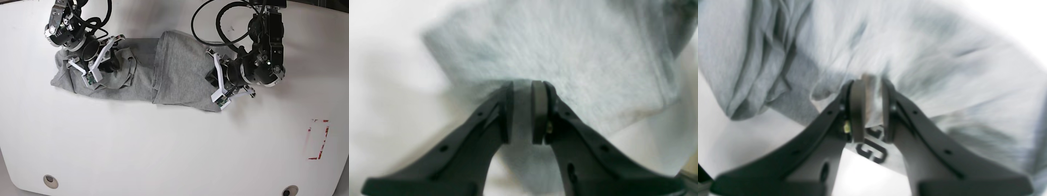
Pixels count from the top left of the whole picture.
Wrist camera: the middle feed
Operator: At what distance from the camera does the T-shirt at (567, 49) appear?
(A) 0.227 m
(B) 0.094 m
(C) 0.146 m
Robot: C
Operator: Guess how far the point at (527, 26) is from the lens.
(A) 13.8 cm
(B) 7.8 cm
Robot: A
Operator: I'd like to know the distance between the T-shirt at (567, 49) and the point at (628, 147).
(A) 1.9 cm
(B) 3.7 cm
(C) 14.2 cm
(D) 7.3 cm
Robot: C
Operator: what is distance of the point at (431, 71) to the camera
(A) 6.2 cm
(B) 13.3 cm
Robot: B
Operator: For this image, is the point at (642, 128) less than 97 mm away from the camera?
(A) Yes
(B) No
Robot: B
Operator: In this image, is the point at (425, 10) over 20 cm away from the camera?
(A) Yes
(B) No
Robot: B
